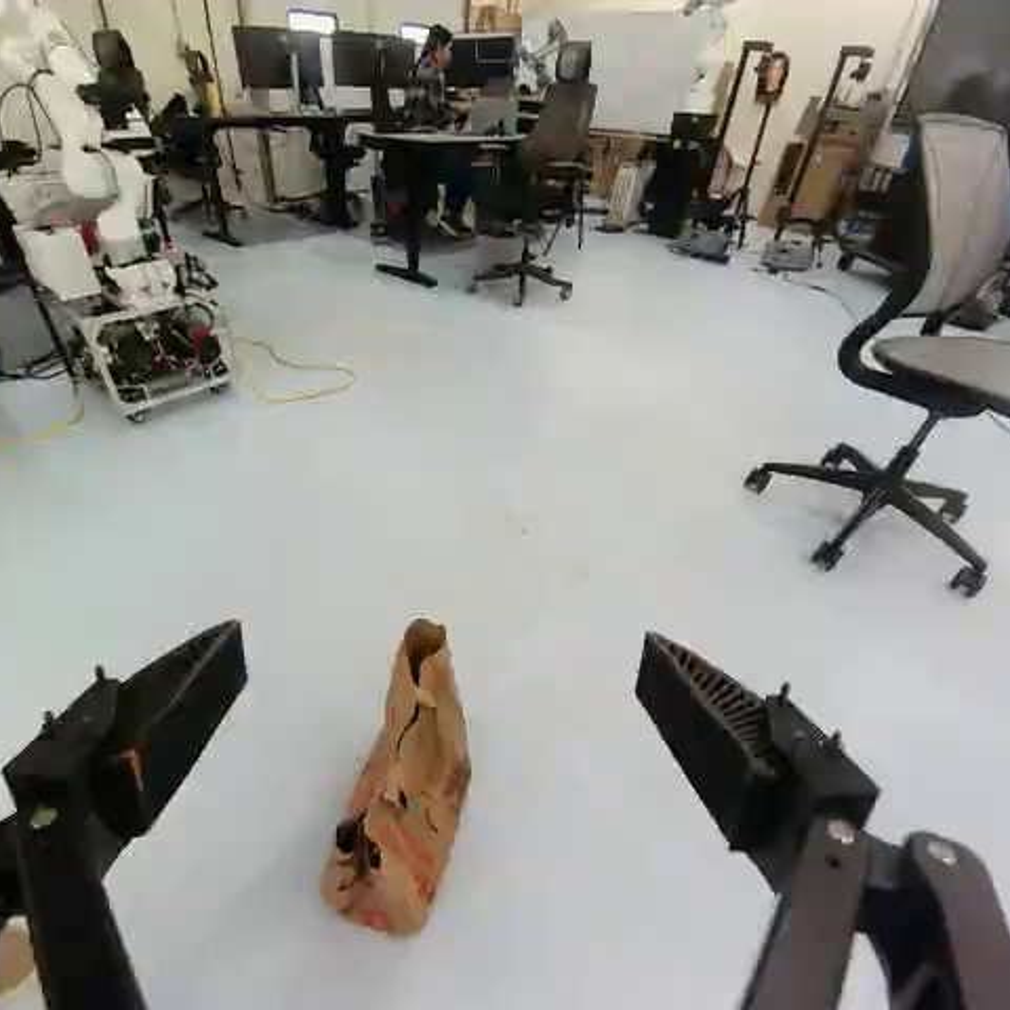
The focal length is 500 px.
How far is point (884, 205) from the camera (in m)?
4.494
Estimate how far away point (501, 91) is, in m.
3.088
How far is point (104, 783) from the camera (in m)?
0.110
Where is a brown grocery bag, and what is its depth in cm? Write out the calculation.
Pixel: (394, 836)
Edges: (364, 925), (452, 672)
Span in pixels = √((452 − 364)² + (925 − 672)²) = 268 px
True span ≈ 40.3 cm
Depth = focal length × true span ÷ span in pixels = 500 × 40.3 ÷ 268 = 75.2 cm
